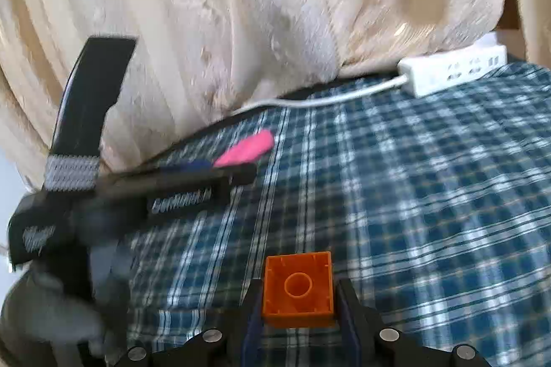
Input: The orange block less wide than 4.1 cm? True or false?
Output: True.
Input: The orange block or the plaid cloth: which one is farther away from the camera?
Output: The plaid cloth.
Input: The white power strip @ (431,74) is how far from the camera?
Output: Roughly 24.4 cm.
